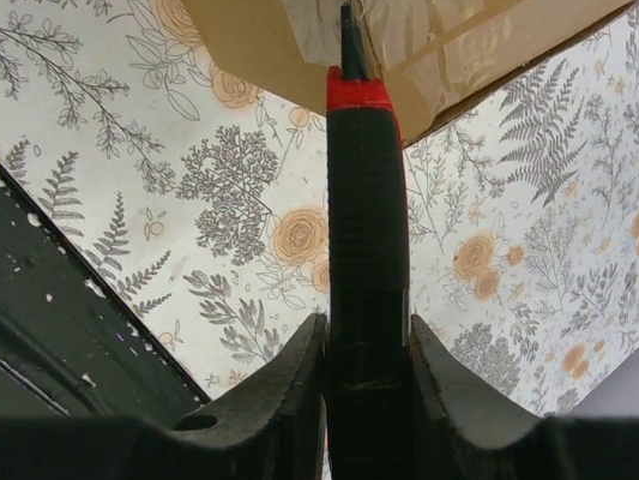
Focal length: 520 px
**Question:** Say the depth of the surface at [511, 409].
A. 2.2 centimeters
B. 7.6 centimeters
C. 4.1 centimeters
D. 1.1 centimeters
**Answer:** B.

**Question:** Let me know whether the surface at [556, 256] is farther from the camera than 21 centimeters.
A. No
B. Yes
**Answer:** B.

**Question:** In this picture, how far from the camera is the surface at [59, 233]?
A. 27.2 centimeters
B. 17.0 centimeters
**Answer:** A.

**Question:** which one closer to camera, the surface at [287, 181] or the surface at [420, 102]?
A. the surface at [420, 102]
B. the surface at [287, 181]
**Answer:** A.

